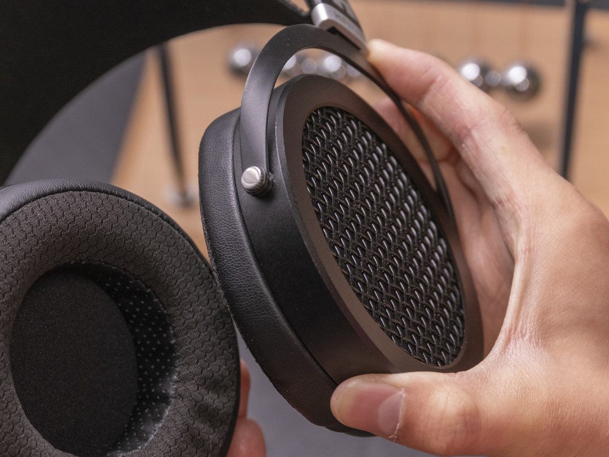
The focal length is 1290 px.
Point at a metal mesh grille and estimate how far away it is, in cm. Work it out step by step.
Position in the image: (382, 236)
Edges: (316, 109), (449, 361)
Apparent size = sqrt((449 - 316)^2 + (361 - 109)^2) = 285 px
Real size: about 7.7 cm
Distance from the camera = focal length * real size / apparent size = 1290 * 7.7 / 285 = 34.9 cm
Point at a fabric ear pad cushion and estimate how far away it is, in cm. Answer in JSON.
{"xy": [75, 365], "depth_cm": 34.7}
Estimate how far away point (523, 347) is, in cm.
34.1
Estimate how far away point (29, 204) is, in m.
0.328
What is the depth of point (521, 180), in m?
0.377
